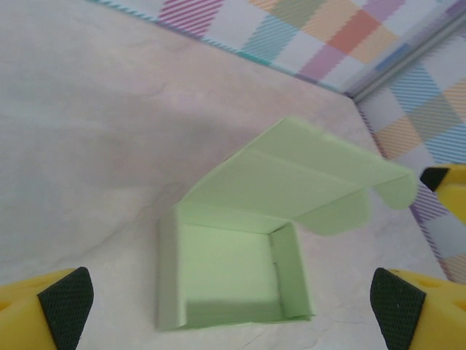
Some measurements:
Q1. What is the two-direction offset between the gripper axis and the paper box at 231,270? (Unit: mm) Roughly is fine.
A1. right: 3; down: 153

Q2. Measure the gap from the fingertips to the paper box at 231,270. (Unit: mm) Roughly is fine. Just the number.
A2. 223

